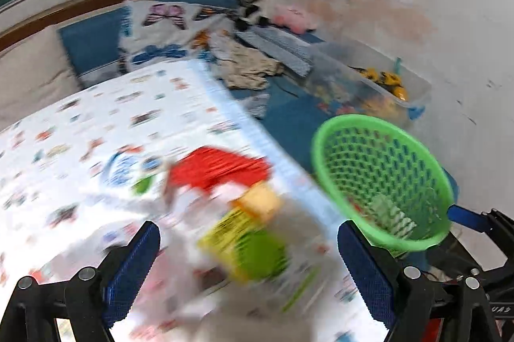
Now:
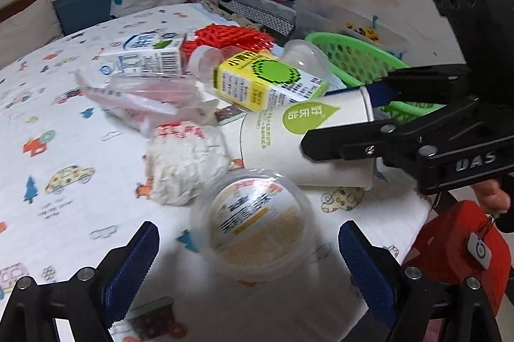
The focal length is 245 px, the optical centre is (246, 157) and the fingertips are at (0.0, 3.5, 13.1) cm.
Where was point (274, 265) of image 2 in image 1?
out of view
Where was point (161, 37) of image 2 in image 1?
[144, 166]
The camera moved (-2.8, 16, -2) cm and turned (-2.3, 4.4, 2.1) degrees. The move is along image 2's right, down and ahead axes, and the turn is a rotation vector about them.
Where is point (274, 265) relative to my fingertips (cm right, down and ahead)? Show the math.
In image 1: out of view, so can't triangulate
Estimated depth ≈ 11.9 cm
Right of the camera ≈ 1.4 cm
Down from the camera ≈ 5.7 cm
Offset = (right, down, depth) - fingertips = (1.4, 5.7, 11.9) - (0.0, 3.5, 13.1) = (1.4, 2.2, -1.2) cm
Would the fingertips close on that exact spot? maybe
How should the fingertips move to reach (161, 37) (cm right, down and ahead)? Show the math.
In image 1: (144, 166)
Lens distortion: too large to triangulate
Estimated depth ≈ 27.5 cm
Right of the camera ≈ -11.0 cm
Down from the camera ≈ -15.6 cm
Offset = (right, down, depth) - fingertips = (-11.0, -15.6, 27.5) - (0.0, 3.5, 13.1) = (-11.0, -19.1, 14.4) cm
Would the fingertips close on that exact spot? no
